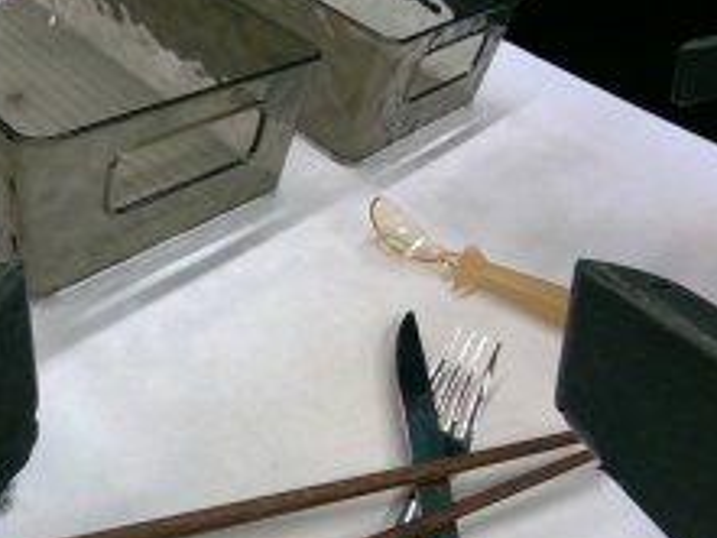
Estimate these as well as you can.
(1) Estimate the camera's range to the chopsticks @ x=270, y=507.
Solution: The estimated depth of the chopsticks @ x=270, y=507 from the camera is 0.221 m.
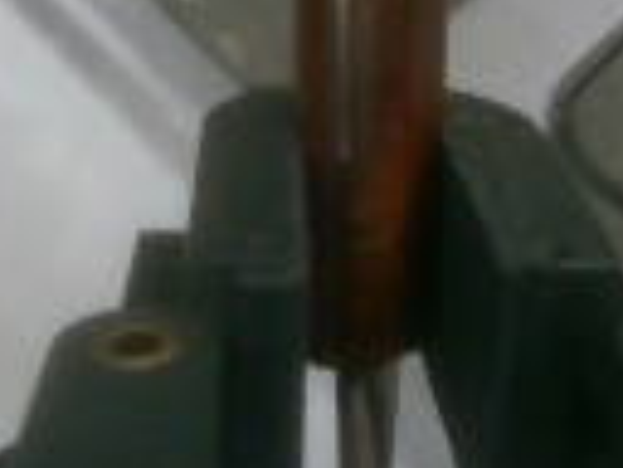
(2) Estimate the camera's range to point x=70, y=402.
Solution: The estimated depth of point x=70, y=402 from the camera is 0.066 m.
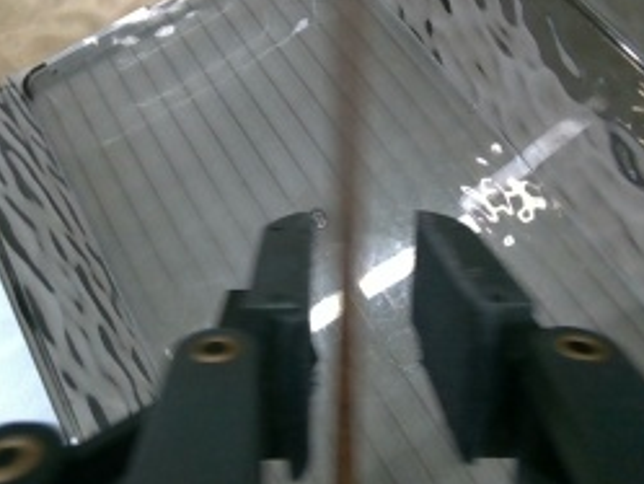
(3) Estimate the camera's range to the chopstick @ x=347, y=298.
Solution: The estimated depth of the chopstick @ x=347, y=298 from the camera is 0.193 m.
